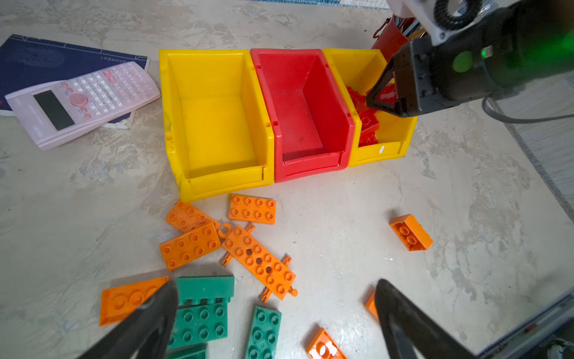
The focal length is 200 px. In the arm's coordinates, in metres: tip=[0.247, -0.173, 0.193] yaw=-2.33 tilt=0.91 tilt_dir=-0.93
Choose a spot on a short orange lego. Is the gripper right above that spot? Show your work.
Short orange lego: at (250, 208)
Spot straight below the gripper: (243, 278)
Error right in the image ~ 0.003 m
Error up in the image ~ 0.083 m
Image right, in the arm's axes = (cos(yaw), sin(yaw)) = (cos(-2.33), sin(-2.33)) = (-0.688, -0.725)
Image up, in the arm's axes = (-sin(yaw), cos(yaw)) = (0.725, -0.688)
Move = error right * image right + error up * image up = 0.003 * (-0.688, -0.725) + 0.083 * (0.725, -0.688) = (0.058, -0.059) m
Target = tip + move = (0.247, -0.173) + (0.058, -0.059) = (0.305, -0.232) m
Distance to move = sqrt(0.058**2 + (-0.059)**2) = 0.083 m
Lined up (within 0.02 m)? 0.083 >= 0.02, so no
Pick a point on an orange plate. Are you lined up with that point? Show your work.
Orange plate: at (182, 249)
Spot straight below the gripper: (243, 278)
Error right in the image ~ -0.075 m
Error up in the image ~ 0.031 m
Image right, in the arm's axes = (cos(yaw), sin(yaw)) = (cos(-2.33), sin(-2.33)) = (-0.688, -0.725)
Image up, in the arm's axes = (-sin(yaw), cos(yaw)) = (0.725, -0.688)
Move = error right * image right + error up * image up = -0.075 * (-0.688, -0.725) + 0.031 * (0.725, -0.688) = (0.074, 0.033) m
Target = tip + move = (0.247, -0.173) + (0.074, 0.033) = (0.321, -0.140) m
Distance to move = sqrt(0.074**2 + 0.033**2) = 0.081 m
Lined up (within 0.02 m)? 0.081 >= 0.02, so no
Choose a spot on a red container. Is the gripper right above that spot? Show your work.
Red container: at (309, 115)
Spot straight below the gripper: (243, 278)
Error right in the image ~ 0.106 m
Error up in the image ~ 0.253 m
Image right, in the arm's axes = (cos(yaw), sin(yaw)) = (cos(-2.33), sin(-2.33)) = (-0.688, -0.725)
Image up, in the arm's axes = (-sin(yaw), cos(yaw)) = (0.725, -0.688)
Move = error right * image right + error up * image up = 0.106 * (-0.688, -0.725) + 0.253 * (0.725, -0.688) = (0.110, -0.251) m
Target = tip + move = (0.247, -0.173) + (0.110, -0.251) = (0.357, -0.424) m
Distance to move = sqrt(0.110**2 + (-0.251)**2) = 0.274 m
Lined up (within 0.02 m)? 0.274 >= 0.02, so no
